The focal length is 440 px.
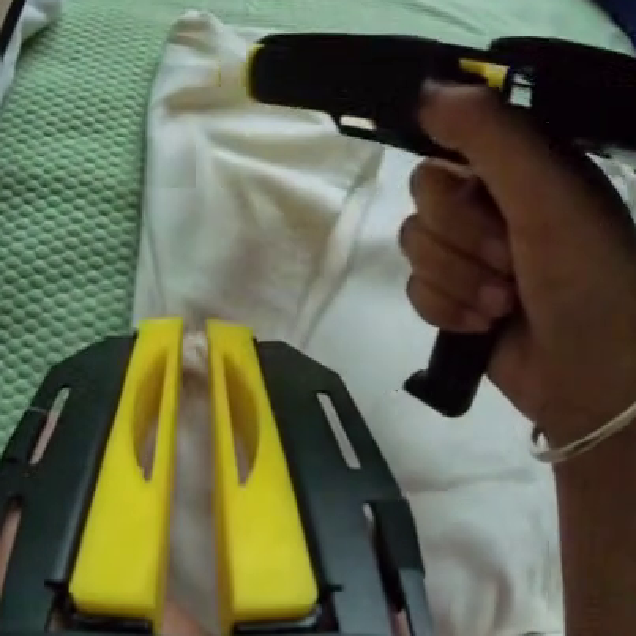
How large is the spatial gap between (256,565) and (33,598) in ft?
0.119

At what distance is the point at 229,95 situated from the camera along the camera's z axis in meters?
0.246

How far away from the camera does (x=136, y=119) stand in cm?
22.6

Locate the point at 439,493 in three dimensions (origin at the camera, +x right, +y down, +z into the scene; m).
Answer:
(0.071, 0.094, 0.235)

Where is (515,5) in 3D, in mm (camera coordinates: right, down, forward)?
(383, -546, 660)

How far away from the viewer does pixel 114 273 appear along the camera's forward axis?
0.201 m

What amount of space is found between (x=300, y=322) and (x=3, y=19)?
0.690 ft

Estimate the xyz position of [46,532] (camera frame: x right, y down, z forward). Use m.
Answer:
(-0.044, 0.036, 0.058)

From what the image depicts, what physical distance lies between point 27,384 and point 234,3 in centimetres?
32.5

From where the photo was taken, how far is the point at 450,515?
233 millimetres

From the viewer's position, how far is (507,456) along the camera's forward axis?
0.261m

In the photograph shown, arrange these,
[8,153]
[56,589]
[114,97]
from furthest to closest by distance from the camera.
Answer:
[114,97] > [8,153] > [56,589]

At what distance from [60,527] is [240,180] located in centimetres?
21.0

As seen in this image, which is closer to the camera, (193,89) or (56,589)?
(56,589)

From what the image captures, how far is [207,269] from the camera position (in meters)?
0.212

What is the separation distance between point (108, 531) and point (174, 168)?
197 millimetres

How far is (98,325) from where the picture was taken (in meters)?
0.189

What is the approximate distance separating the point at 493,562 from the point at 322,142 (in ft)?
0.906

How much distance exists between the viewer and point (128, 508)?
0.221 feet

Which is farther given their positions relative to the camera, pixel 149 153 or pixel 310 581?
pixel 149 153

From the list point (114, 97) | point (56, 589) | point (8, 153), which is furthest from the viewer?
point (114, 97)

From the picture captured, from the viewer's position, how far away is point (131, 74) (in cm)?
23.6

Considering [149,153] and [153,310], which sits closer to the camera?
[153,310]
